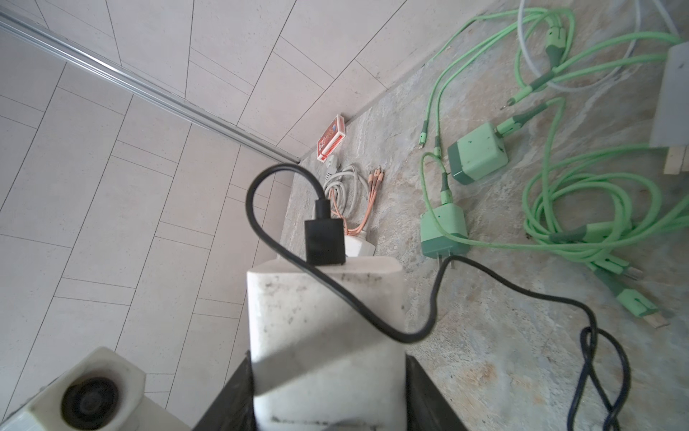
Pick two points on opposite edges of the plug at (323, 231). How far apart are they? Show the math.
Physical span ≈ 1.4 cm
Edge pixels: (305, 233), (344, 230)
Apparent span = √((344 - 305)² + (233 - 230)²) = 39 px
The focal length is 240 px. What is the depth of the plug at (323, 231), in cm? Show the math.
Depth = focal length × physical span / apparent span = 240 × 1.4 / 39 = 8.6 cm
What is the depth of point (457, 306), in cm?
24.1
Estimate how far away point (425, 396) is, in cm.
7.0
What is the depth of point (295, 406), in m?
0.08
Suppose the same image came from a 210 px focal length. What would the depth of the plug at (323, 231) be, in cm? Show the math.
Depth = focal length × physical span / apparent span = 210 × 1.4 / 39 = 7.5 cm
